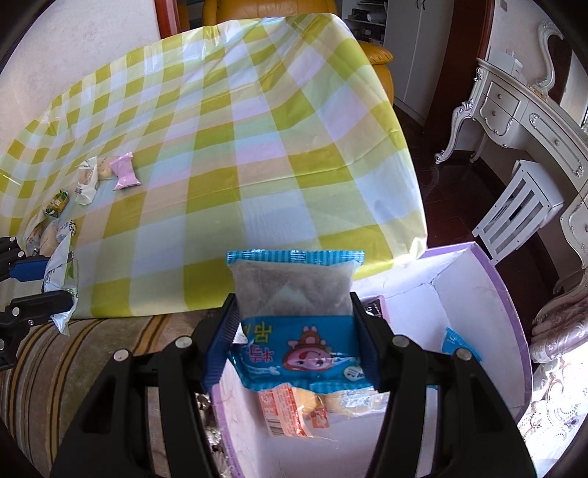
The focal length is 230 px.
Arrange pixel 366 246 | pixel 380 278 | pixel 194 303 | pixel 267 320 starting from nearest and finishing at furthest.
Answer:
pixel 267 320, pixel 194 303, pixel 366 246, pixel 380 278

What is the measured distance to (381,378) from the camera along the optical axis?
2.50 inches

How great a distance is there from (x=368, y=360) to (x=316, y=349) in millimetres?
21

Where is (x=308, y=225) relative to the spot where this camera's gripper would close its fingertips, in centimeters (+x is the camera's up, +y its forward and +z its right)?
(5.1, 5.9, 1.2)

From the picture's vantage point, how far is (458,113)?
2.800ft

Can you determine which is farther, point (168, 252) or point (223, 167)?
point (223, 167)

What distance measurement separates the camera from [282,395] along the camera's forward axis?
177mm

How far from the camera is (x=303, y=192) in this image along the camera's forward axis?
208mm

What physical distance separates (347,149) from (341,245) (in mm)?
114

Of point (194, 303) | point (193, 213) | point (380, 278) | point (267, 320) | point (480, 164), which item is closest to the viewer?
point (267, 320)

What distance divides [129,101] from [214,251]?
20.47 inches

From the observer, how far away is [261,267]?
0.112 meters

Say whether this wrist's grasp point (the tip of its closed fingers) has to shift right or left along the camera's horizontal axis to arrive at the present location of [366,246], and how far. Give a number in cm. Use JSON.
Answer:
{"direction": "right", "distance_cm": 5.8}

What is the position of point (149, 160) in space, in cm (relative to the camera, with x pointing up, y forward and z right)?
(11.3, 25.3, -19.9)

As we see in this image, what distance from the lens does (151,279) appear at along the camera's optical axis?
0.162m

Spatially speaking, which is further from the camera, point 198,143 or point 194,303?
point 198,143

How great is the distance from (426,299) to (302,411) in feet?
0.760

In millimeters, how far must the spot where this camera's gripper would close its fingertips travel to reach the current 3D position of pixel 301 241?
63

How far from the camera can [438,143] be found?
46.91 inches

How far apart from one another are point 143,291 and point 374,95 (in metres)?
0.287

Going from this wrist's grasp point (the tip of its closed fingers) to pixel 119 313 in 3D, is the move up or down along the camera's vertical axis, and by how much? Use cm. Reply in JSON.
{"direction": "down", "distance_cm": 2.5}

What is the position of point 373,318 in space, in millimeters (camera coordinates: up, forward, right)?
(-33, 90, 35)

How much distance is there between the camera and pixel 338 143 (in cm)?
23.1

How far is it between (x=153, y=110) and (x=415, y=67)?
1898 millimetres

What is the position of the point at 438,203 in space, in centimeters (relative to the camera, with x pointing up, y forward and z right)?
(20.6, 101.2, 77.4)

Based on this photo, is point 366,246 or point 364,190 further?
point 364,190

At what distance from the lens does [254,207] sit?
0.653ft
